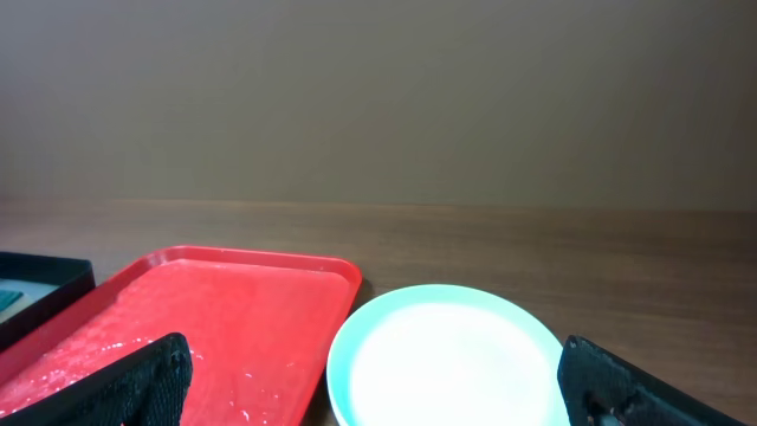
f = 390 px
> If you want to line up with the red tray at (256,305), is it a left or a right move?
That's left.
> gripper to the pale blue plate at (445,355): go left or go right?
Confirmed: right.
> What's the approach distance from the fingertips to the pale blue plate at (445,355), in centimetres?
It's 17.3 cm.
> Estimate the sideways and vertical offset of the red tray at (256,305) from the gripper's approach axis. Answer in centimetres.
The gripper should go 12.8 cm left and 18.9 cm down.
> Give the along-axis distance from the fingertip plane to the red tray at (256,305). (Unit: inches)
Estimated 10.1 in.
